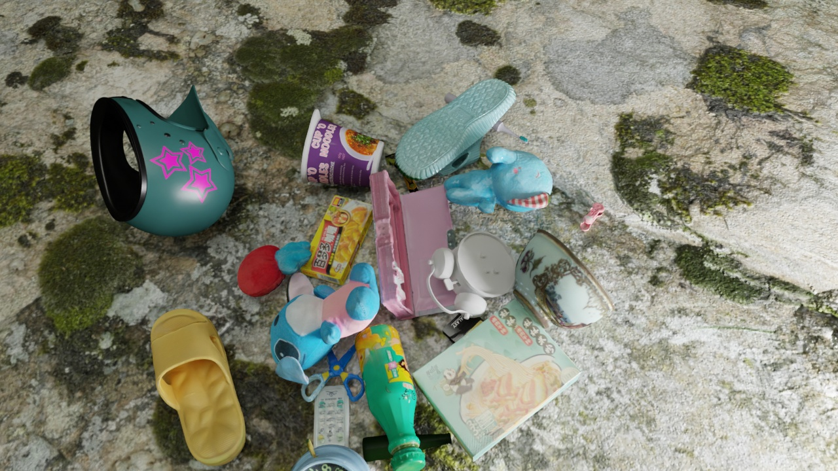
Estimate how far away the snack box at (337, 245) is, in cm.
101.4
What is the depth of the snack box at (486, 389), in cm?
85.4
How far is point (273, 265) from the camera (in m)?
0.938
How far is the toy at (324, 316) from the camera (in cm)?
88.8
